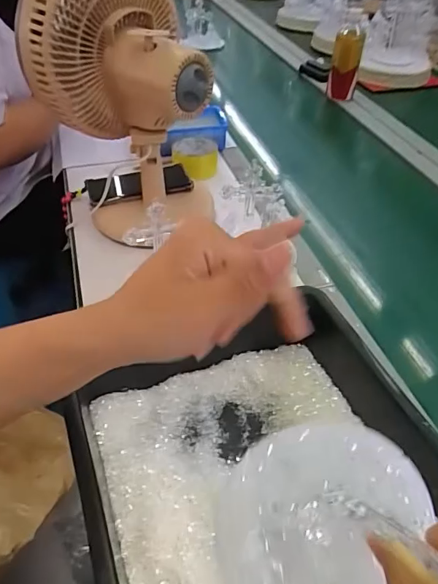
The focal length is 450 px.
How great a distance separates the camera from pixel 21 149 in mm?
795

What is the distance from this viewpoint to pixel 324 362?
0.488 m

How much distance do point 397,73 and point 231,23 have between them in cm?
78.0

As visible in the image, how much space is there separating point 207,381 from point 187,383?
0.022m

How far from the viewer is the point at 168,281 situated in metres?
0.242

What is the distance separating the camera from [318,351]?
500 millimetres

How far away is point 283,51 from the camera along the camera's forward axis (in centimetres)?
156.4

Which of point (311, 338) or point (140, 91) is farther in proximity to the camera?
point (140, 91)

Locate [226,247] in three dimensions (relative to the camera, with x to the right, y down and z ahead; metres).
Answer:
(0.004, -0.024, 0.242)

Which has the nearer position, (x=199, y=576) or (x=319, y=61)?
(x=199, y=576)

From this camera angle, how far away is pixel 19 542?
0.628 metres

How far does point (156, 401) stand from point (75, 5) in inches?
18.00

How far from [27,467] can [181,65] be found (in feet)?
2.488

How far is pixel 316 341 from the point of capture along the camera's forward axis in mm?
501

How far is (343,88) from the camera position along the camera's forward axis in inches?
42.70

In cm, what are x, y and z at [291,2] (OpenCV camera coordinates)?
(23.0, -91.7, 145.3)

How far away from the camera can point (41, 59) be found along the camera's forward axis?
540mm

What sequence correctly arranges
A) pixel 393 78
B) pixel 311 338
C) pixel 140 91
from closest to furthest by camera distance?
pixel 311 338
pixel 140 91
pixel 393 78

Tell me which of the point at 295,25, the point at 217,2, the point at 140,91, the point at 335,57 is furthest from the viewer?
the point at 217,2

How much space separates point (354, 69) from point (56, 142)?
678 mm

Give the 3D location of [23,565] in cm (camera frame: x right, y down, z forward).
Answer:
(-34.2, 47.8, 77.6)

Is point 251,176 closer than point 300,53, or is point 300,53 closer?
point 251,176

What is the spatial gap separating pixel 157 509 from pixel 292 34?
156.9 cm
